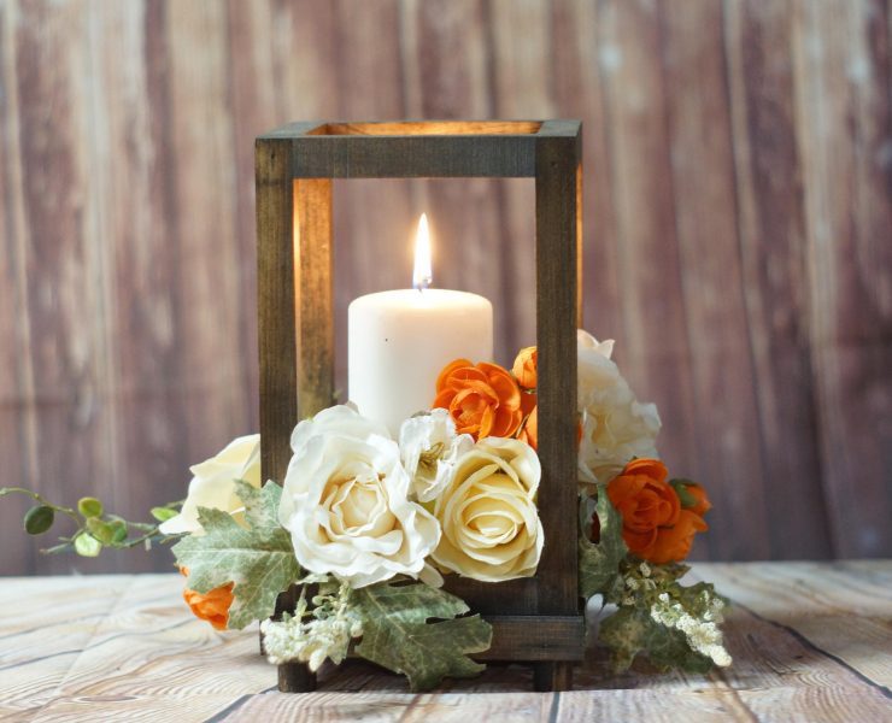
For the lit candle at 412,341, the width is 7.9 centimeters.
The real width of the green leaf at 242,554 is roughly 7.3 centimeters.
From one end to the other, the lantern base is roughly 15.5 centimeters.
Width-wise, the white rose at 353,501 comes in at 8.7 centimeters.
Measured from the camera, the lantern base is 94.4 centimeters away.
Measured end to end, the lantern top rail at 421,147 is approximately 16.0 centimeters.
